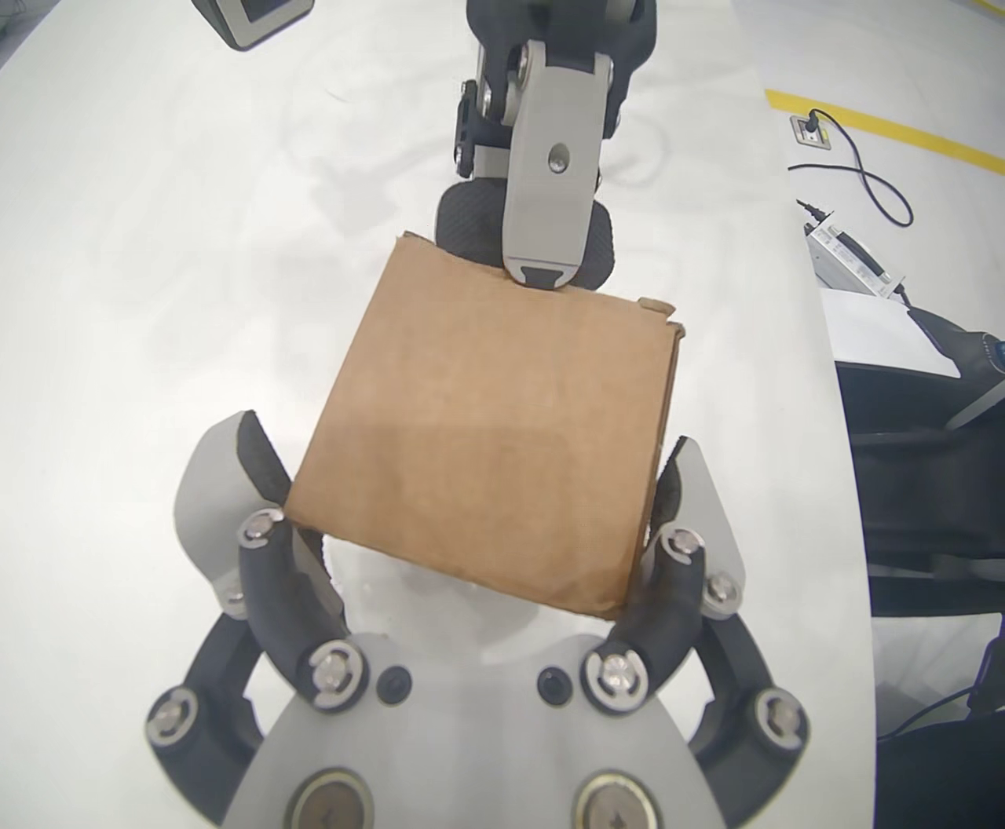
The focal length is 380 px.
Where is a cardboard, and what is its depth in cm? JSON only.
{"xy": [487, 441], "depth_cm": 9.1}
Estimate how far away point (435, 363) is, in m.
0.097
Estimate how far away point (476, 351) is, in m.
0.098
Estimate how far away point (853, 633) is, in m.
0.160
